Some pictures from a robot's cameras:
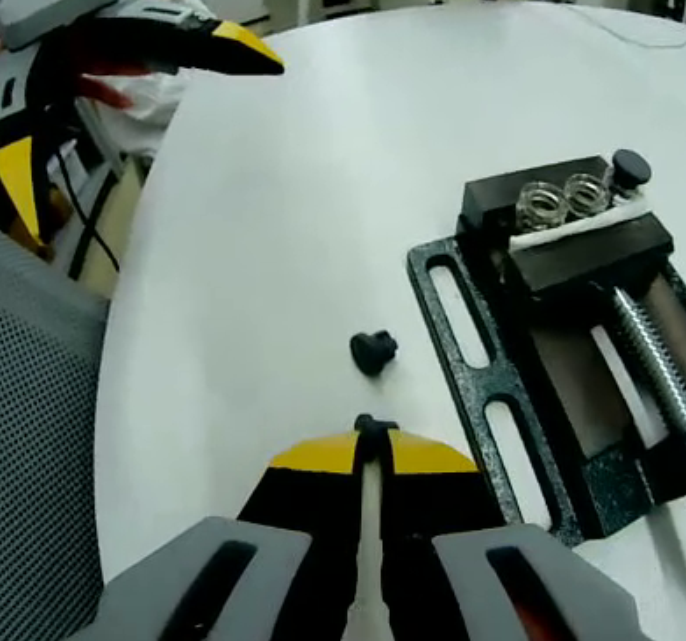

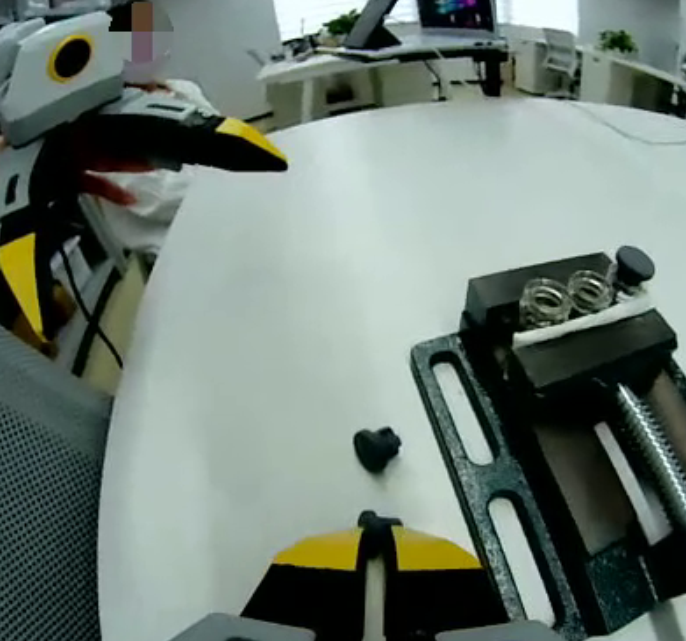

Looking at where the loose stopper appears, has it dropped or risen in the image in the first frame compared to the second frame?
risen
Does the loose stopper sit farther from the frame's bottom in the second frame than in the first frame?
no
